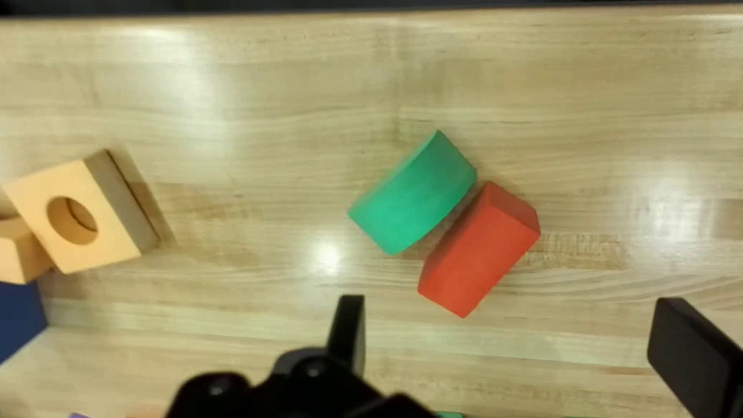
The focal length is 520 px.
Question: Give an estimate of the overall length of the red block at pixel (478, 253). (Unit: centimeters)
Answer: 8.2 cm

Question: To grasp the red block at pixel (478, 253), what opening width is needed? (Unit: centimeters)
Answer: 4.4 cm

Question: please estimate depth for the green half-round block at pixel (414, 194)
(Unit: centimeters)
Answer: 29.8 cm

Question: please estimate depth for the desk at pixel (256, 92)
(Unit: centimeters)
Answer: 32.2 cm

